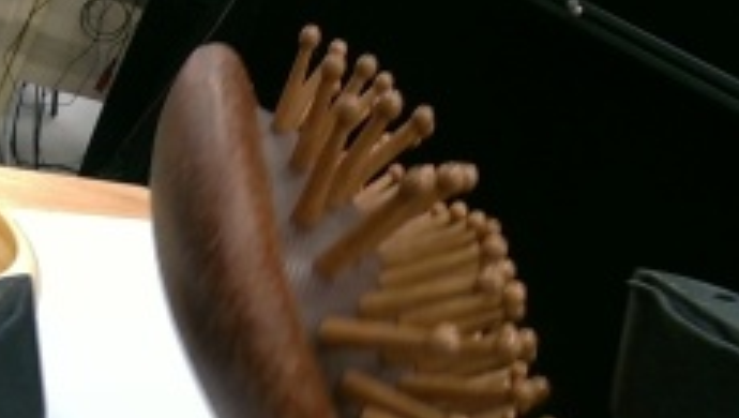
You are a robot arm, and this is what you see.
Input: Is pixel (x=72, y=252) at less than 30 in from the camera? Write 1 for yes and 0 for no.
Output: 1
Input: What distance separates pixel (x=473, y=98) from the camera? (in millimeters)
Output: It's 1336 mm away.
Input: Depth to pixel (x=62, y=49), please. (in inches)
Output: Approximately 62.3 in.
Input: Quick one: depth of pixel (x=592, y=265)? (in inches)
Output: 48.1 in from the camera.
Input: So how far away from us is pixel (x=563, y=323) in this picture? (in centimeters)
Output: That's 124.1 cm.
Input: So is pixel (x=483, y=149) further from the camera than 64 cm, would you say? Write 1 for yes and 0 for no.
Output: 1
